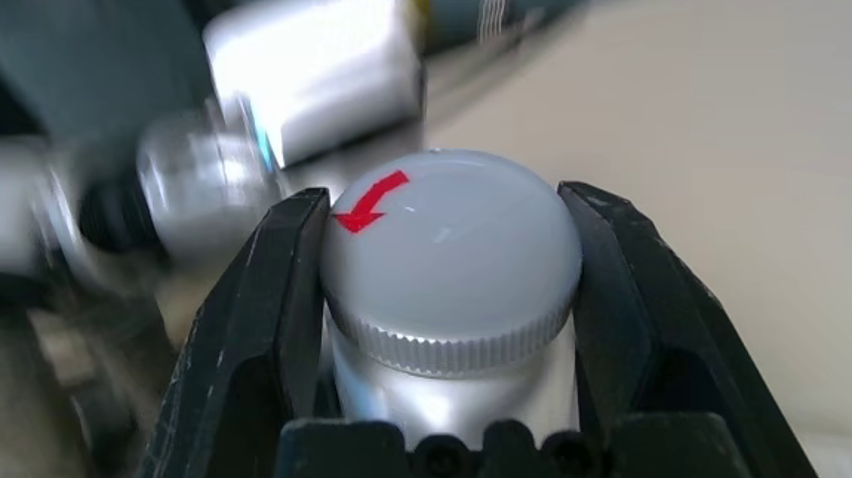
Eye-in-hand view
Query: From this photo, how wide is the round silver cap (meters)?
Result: ~0.047 m
